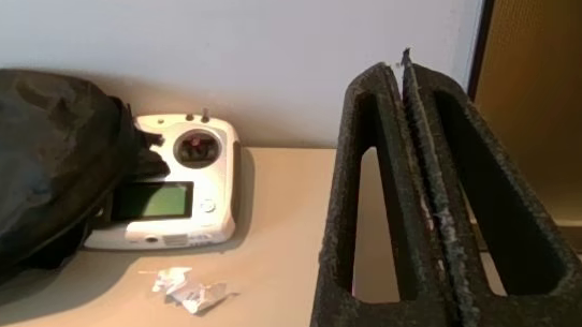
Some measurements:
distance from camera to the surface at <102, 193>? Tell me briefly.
0.701 m from the camera.
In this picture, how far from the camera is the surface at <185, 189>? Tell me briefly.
Estimated at 0.757 m.
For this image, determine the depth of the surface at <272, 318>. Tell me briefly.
The depth is 0.702 m.
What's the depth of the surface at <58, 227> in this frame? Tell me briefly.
Roughly 0.682 m from the viewpoint.
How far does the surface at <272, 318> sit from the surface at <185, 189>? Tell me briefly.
My estimate is 0.168 m.
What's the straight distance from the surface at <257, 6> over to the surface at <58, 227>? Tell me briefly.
Close to 0.291 m.
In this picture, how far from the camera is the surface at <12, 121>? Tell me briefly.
It's 0.739 m away.
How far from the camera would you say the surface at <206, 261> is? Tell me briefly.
Somewhere near 0.744 m.
